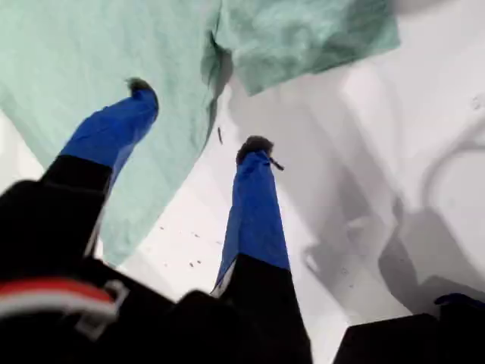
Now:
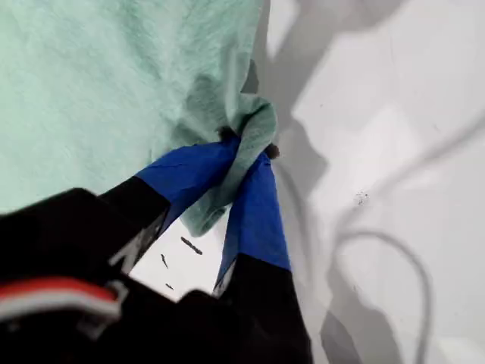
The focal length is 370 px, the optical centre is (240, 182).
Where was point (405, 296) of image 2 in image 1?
out of view
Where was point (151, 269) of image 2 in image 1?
[211, 185]
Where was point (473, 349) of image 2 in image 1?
out of view
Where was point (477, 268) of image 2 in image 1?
out of view
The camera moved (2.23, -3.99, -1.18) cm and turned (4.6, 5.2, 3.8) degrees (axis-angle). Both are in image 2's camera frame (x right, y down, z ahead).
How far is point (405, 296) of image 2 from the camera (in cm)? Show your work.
In image 1: out of view, so can't triangulate
Estimated depth ≈ 20.2 cm
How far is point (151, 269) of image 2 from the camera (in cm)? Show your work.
In image 1: (211, 185)
Lens distortion: small
Without the rotation = (211, 185) rotated by (-4.6, -5.2, -3.8) degrees = (178, 218)
Disparity in y = 218 − 269 = -51 px
Pixels from centre = 218 − 182 = 36 px
Depth = (focal length × move down − pixels from centre × move ahead) / disparity = (370 × (-3.99) − 36 × (-1.18)) / (-51) = (-1476.3 − (-42.48)) / (-51) = -1433.82 / (-51) = 28.1 cm
